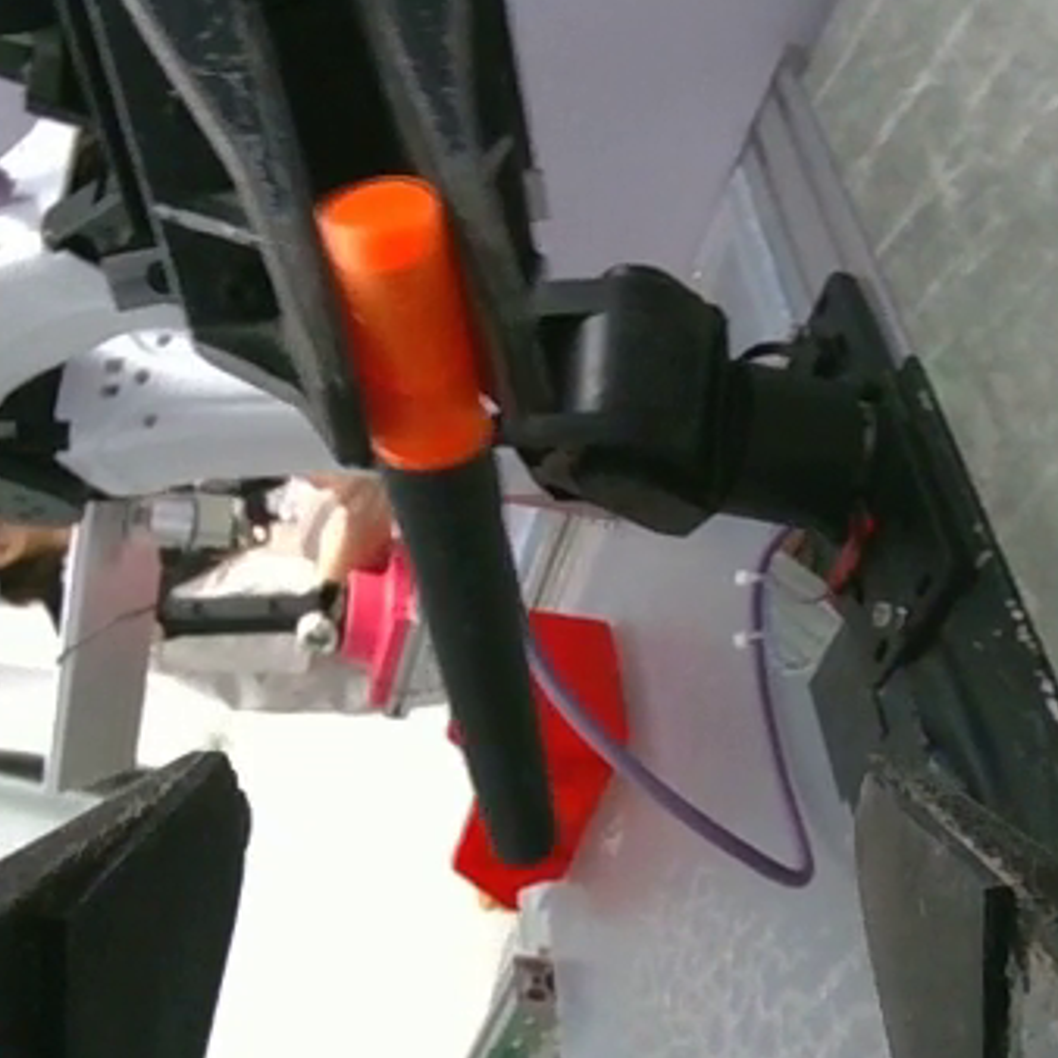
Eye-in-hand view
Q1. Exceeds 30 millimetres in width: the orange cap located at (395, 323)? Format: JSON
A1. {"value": false}

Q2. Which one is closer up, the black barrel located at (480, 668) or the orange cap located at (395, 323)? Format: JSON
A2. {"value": "orange cap"}

